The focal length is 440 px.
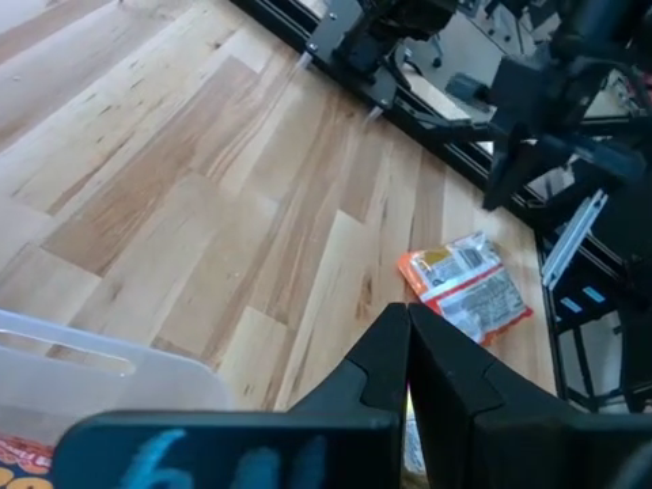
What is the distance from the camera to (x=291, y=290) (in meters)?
0.354

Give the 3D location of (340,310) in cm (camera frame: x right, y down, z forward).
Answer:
(1.3, 5.5, 36.9)

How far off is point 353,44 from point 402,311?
499 mm

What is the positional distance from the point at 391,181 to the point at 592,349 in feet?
7.884

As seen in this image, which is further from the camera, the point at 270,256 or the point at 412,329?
the point at 270,256

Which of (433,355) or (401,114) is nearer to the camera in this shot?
(433,355)

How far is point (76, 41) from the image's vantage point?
1.217ft

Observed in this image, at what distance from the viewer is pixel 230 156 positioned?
0.394 m

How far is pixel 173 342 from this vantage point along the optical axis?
0.285 metres

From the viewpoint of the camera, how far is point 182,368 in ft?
0.670

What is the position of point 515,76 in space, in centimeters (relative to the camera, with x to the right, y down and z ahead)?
(14.6, -12.9, 32.5)

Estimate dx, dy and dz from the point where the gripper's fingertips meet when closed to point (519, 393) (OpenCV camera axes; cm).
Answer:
(0.6, 0.1, -4.7)

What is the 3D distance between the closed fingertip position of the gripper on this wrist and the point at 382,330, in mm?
24

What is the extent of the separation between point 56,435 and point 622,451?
264mm

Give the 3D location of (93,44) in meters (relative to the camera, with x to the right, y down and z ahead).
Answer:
(-0.189, -0.164, 0.379)

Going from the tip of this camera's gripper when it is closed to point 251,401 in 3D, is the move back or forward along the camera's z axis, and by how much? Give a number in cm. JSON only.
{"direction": "forward", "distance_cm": 18.3}

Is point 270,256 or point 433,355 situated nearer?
point 433,355

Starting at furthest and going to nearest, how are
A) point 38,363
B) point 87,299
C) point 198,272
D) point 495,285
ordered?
point 495,285
point 198,272
point 87,299
point 38,363

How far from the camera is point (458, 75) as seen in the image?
1.311 ft

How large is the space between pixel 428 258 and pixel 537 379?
18.8 cm

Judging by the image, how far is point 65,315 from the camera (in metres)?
0.262

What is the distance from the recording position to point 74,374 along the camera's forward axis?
0.819ft

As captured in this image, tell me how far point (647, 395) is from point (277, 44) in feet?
8.062

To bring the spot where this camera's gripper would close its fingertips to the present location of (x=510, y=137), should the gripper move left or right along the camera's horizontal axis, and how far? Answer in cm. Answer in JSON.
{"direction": "right", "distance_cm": 13.7}

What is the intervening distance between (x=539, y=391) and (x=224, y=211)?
323mm

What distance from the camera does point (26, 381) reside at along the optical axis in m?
0.237

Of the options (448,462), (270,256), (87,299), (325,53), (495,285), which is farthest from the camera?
(325,53)
